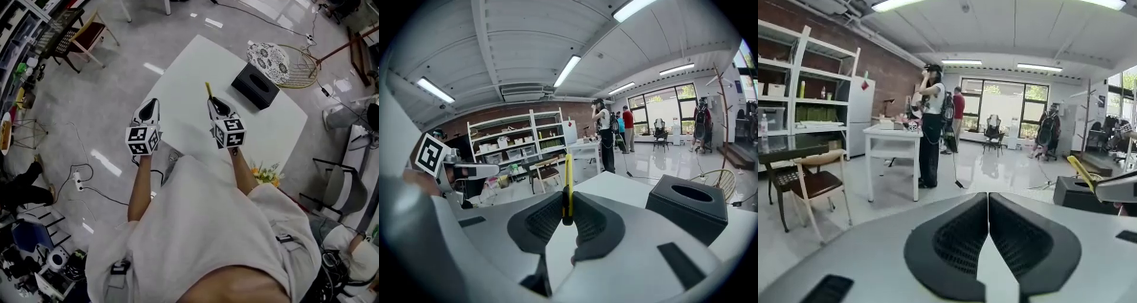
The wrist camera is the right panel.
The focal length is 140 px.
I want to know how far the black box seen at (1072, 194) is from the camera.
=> 31.3 cm.
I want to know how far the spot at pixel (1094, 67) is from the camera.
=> 209.7 cm.
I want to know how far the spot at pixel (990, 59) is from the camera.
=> 361.2 cm.
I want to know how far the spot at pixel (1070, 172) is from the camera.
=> 257.1 cm.
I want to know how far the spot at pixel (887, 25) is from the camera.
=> 259.8 cm.
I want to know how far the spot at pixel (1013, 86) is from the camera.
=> 396.6 cm.
